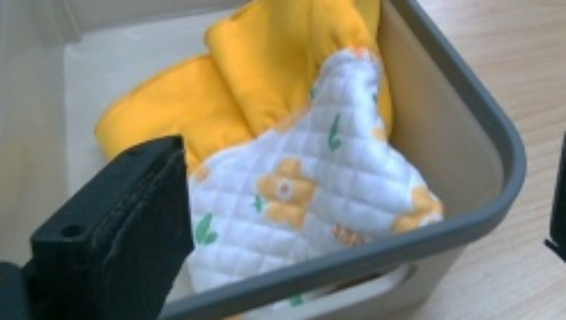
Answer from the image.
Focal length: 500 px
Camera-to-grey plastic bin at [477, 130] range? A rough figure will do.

Close to 203 millimeters.

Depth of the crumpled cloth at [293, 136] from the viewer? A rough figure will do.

About 231 millimeters.

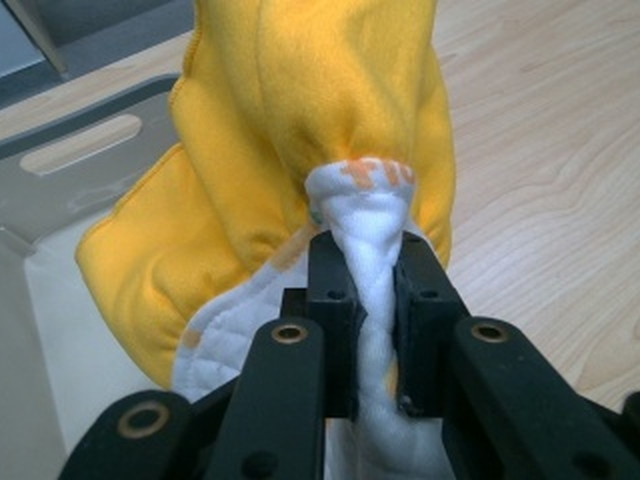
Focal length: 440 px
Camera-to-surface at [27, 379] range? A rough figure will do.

Close to 268 millimeters.

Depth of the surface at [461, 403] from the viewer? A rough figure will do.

About 71 millimeters.

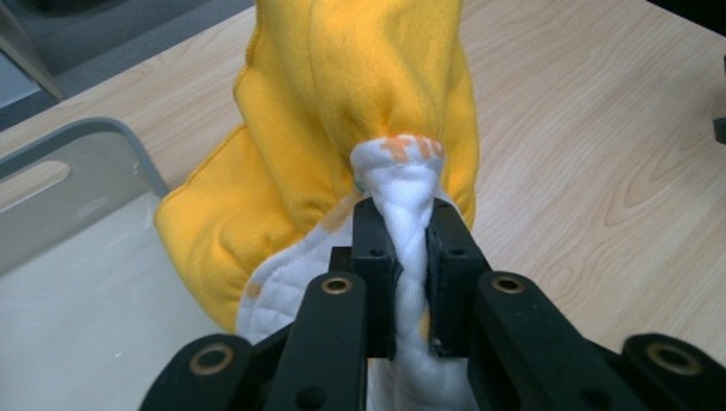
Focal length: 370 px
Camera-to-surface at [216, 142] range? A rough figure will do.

Close to 366 millimeters.

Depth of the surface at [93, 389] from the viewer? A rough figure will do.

About 261 millimeters.

